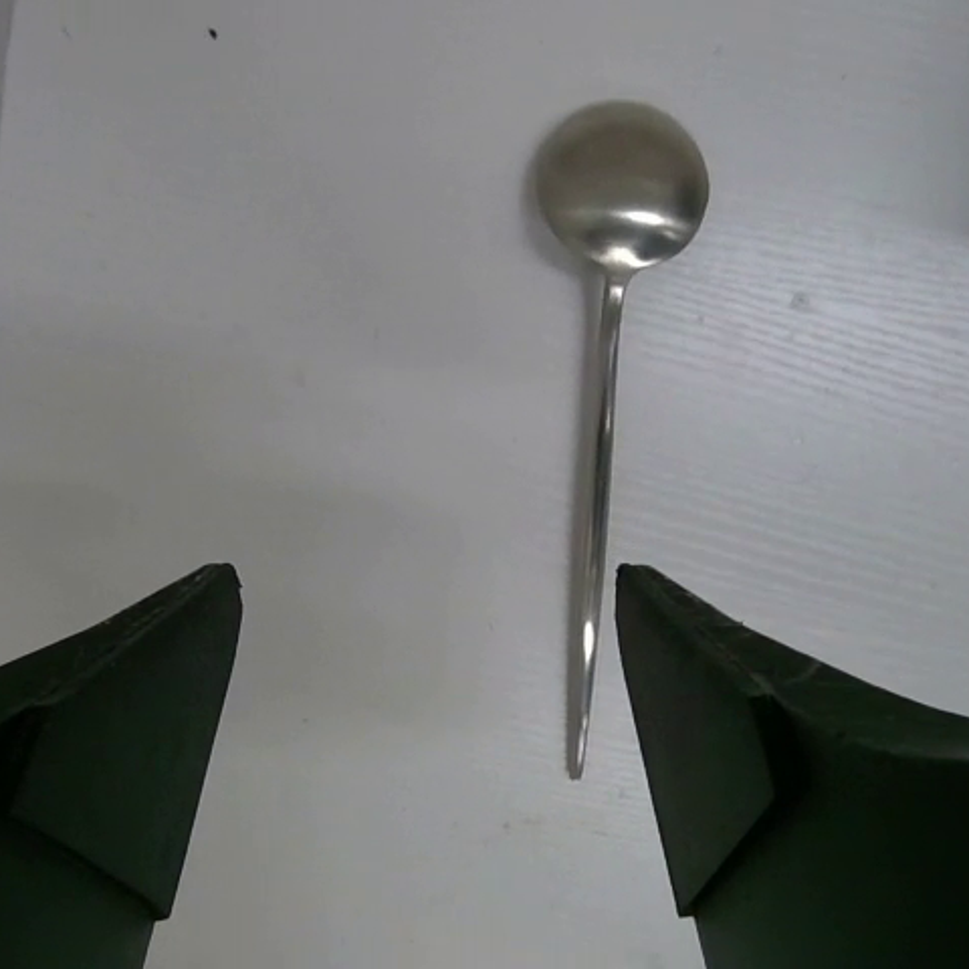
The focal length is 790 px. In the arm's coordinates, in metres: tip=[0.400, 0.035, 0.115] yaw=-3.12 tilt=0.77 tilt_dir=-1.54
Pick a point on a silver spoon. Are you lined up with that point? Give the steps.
Silver spoon: at (622, 186)
Where the gripper would land if lowered vertically: (439, 509)
Offset right in the picture ≈ 0.054 m
Offset up in the picture ≈ 0.093 m
Picture right, in the arm's axes = (cos(yaw), sin(yaw)) = (cos(-3.12), sin(-3.12)) = (-1.000, -0.022)
Picture up, in the arm's axes = (-sin(yaw), cos(yaw)) = (0.022, -1.000)
Move = offset right × picture right + offset up × picture up = 0.054 × (-1.000, -0.022) + 0.093 × (0.022, -1.000) = (-0.052, -0.094) m
New position = tip + move = (0.400, 0.035) + (-0.052, -0.094) = (0.348, -0.059) m
Distance to move = √((-0.052)² + (-0.094)²) = 0.107 m
Lined up (within 0.02 m)? 0.107 ≥ 0.02, so no
